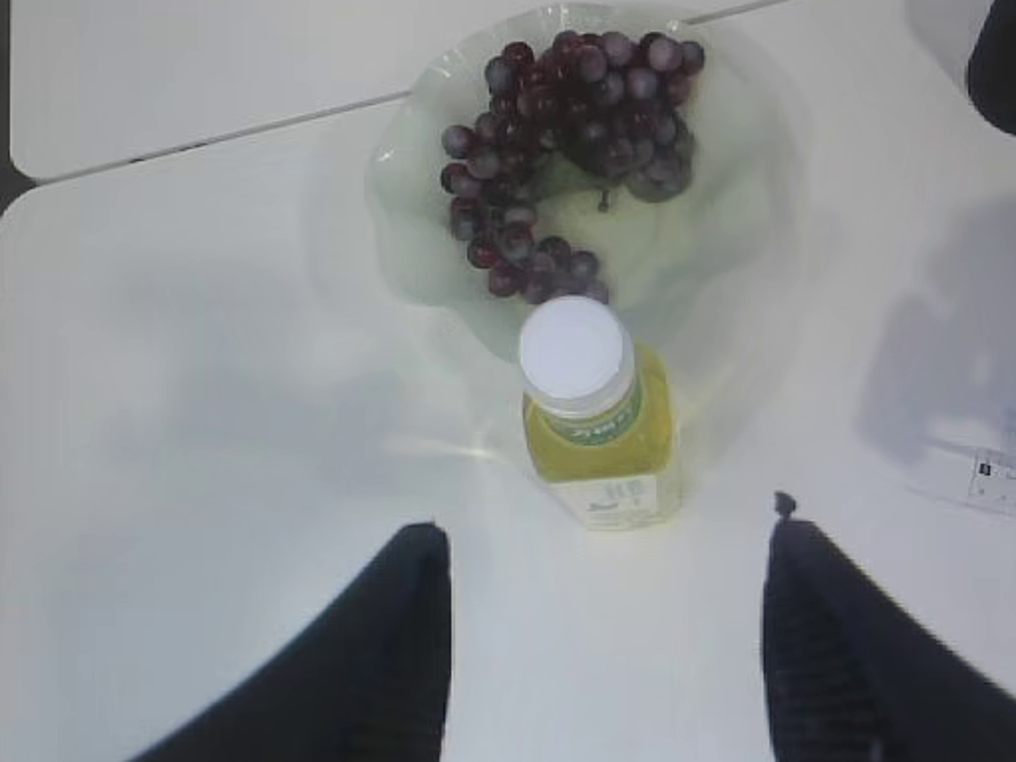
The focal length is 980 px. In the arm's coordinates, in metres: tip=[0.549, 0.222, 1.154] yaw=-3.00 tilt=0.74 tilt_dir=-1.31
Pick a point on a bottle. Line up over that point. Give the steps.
Bottle: pixel (597, 392)
Going straight down, the gripper lands at: (681, 684)
Gap right in the picture: about -0.022 m
Gap up in the picture: about 0.088 m
Picture right, in the arm's axes = (cos(yaw), sin(yaw)) = (cos(-3.00), sin(-3.00)) = (-0.990, -0.141)
Picture up, in the arm's axes = (-sin(yaw), cos(yaw)) = (0.141, -0.990)
Move = gap right * picture right + gap up * picture up = -0.022 * (-0.990, -0.141) + 0.088 * (0.141, -0.990) = (0.034, -0.084) m
New position = tip + move = (0.549, 0.222) + (0.034, -0.084) = (0.583, 0.138) m
Distance to move = sqrt(0.034^2 + (-0.084)^2) = 0.091 m
Lined up before moving (within 0.02 m)? 0.091 >= 0.02, so no
